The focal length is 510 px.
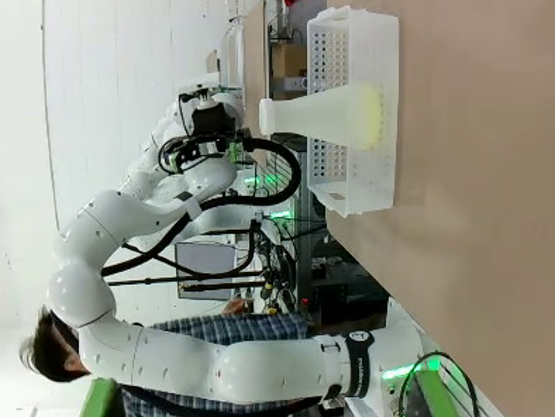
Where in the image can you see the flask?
[303,117]

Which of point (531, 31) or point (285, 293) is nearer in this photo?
point (531, 31)

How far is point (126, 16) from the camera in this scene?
4347 mm

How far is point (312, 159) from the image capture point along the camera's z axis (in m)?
0.88

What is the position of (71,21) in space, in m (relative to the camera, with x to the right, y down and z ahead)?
(-1.861, -1.751, 4.222)

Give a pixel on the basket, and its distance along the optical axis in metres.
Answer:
(357, 40), 0.626 metres

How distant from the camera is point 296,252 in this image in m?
1.95

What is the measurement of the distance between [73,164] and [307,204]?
3333 millimetres

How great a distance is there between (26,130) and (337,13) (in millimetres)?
4404

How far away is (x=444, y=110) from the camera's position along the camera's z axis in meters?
0.56

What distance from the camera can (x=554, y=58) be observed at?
0.37 m

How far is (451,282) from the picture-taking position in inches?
22.07

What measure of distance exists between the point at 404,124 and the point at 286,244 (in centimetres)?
141.3

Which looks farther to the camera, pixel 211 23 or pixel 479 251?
pixel 211 23

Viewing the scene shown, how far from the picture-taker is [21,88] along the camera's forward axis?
166.63 inches

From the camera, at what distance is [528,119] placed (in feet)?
1.36

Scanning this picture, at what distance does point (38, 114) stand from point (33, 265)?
1483 millimetres

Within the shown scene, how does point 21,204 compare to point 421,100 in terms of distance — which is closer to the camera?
point 421,100

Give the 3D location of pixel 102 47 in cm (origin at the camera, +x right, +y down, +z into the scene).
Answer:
(-158.8, -151.0, 435.7)
